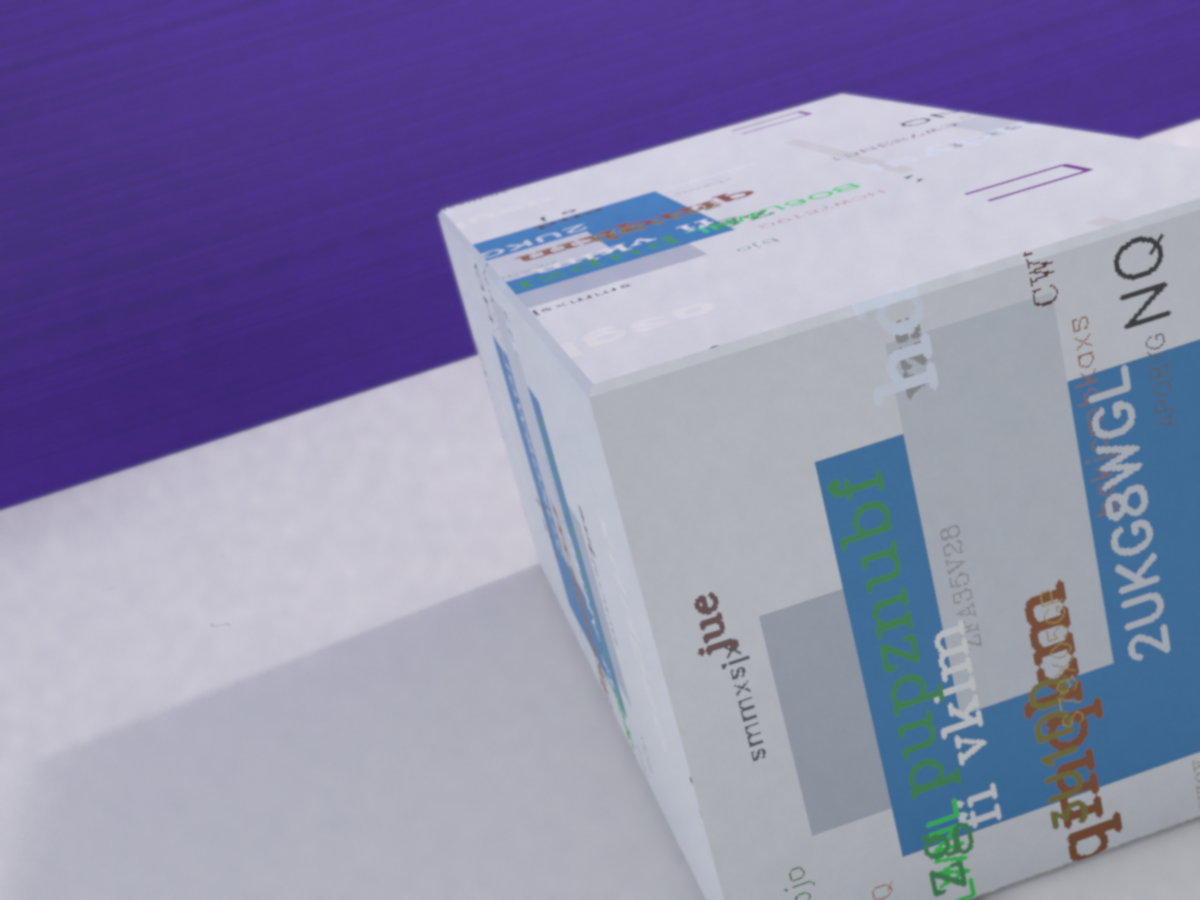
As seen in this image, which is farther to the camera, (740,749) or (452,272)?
(452,272)

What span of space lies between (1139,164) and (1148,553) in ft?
0.134

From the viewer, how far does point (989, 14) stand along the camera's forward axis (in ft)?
1.949

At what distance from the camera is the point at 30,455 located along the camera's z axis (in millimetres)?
531

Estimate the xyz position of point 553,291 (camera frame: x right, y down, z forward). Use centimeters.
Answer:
(-0.5, -1.8, 17.6)

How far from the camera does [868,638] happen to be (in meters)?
0.148

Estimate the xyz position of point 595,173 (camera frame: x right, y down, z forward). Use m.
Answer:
(-0.001, -0.044, 0.248)

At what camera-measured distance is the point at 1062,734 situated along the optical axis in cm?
15.6

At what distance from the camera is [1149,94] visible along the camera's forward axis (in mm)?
622

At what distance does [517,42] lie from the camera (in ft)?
1.789

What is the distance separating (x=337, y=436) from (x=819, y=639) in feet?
0.829

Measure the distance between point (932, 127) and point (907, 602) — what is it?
87mm

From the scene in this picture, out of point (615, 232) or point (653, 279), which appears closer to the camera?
point (653, 279)

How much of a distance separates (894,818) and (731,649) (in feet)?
0.085

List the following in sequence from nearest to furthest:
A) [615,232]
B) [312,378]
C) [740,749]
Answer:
[740,749] → [615,232] → [312,378]

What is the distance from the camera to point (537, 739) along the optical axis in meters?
0.215

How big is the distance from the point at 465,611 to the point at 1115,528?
5.30 inches

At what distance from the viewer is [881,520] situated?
0.477 feet

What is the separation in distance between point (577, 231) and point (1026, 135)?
58mm

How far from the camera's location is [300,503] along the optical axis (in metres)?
0.341

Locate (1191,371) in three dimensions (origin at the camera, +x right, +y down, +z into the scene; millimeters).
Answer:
(56, -7, 148)

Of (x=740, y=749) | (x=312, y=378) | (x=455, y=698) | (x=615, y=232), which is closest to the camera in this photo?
(x=740, y=749)
